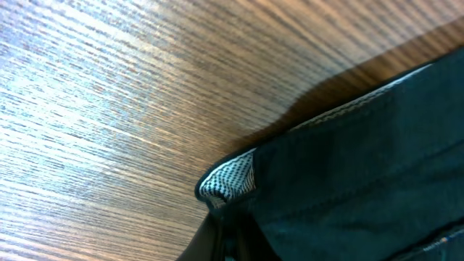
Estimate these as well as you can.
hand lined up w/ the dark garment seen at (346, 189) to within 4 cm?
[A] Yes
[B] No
[B]
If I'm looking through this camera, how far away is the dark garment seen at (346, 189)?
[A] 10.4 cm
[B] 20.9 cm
[A]
